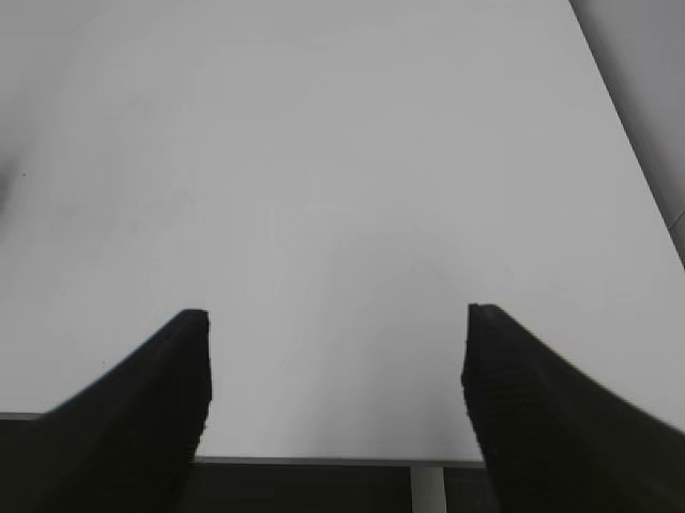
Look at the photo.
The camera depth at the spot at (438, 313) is 15 in.
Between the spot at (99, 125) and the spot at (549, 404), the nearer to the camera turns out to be the spot at (549, 404).
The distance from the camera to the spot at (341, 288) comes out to 15 in.
